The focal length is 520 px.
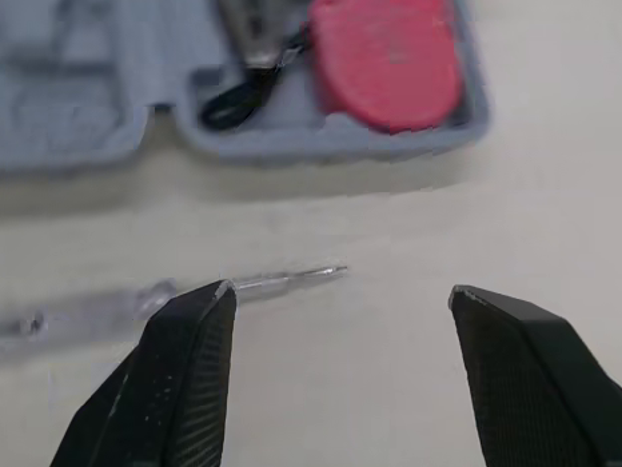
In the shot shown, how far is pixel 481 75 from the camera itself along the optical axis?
202 mm

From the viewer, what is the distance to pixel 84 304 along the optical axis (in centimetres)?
15.7

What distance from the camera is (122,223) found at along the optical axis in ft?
0.543

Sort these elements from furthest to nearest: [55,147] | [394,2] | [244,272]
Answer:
[394,2]
[244,272]
[55,147]

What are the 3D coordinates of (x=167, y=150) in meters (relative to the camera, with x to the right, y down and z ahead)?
(-0.048, -0.028, 0.175)

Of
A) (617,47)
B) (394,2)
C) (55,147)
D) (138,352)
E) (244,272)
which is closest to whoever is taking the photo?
(138,352)

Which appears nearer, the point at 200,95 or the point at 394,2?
the point at 200,95

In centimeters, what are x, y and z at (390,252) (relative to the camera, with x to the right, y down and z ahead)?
(2.8, 0.7, 18.9)

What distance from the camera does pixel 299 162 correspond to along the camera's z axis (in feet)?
0.607

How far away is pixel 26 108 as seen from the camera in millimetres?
159

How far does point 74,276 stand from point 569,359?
140 millimetres

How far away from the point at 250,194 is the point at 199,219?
0.020 m

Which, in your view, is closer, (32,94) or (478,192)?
(32,94)

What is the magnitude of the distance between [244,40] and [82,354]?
115 mm

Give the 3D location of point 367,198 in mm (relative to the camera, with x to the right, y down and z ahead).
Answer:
(21, -13, 192)

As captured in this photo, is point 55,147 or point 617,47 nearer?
point 55,147

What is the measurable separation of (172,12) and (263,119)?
4.6 centimetres

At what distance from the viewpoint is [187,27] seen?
17.7 centimetres

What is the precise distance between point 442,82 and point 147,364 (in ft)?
0.535

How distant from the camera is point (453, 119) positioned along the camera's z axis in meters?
0.196

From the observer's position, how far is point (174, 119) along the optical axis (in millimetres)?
176

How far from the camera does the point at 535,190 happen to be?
21.5cm

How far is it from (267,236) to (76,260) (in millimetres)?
61
